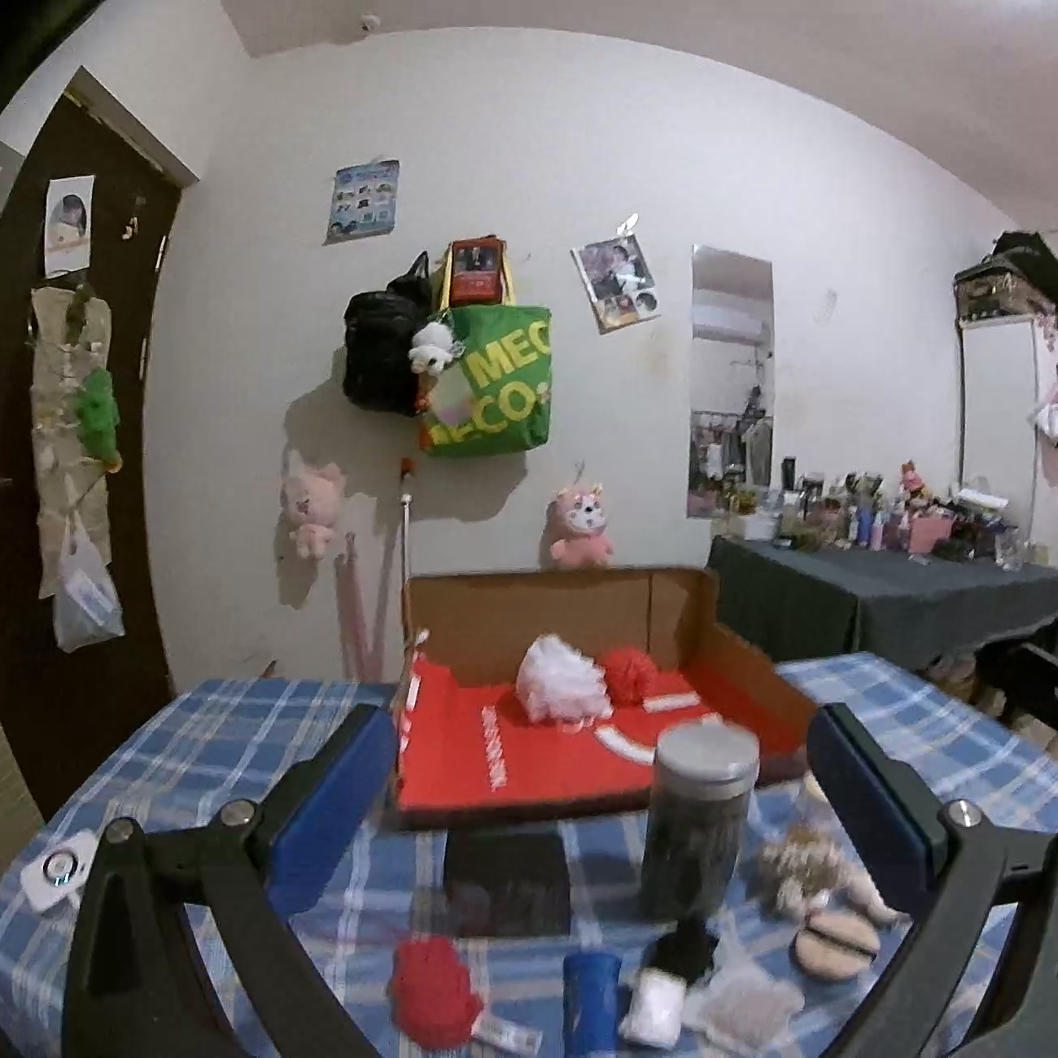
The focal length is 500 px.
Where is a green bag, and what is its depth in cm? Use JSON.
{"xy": [491, 398], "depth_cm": 111.6}
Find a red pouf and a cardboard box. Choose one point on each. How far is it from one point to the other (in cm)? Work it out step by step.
Red pouf: pixel (627, 670), depth ≈ 53.6 cm
Cardboard box: pixel (474, 762), depth ≈ 42.1 cm
Difference in the image plane ≈ 15.9 cm
Depth difference = 53.6 − 42.1 = 11.5 cm
Distance = √(difference in the image plane² + depth difference²) = √(15.9² + 11.5²) = 19.6 cm
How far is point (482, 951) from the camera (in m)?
0.22
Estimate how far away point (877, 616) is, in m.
0.90
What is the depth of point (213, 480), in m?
1.15
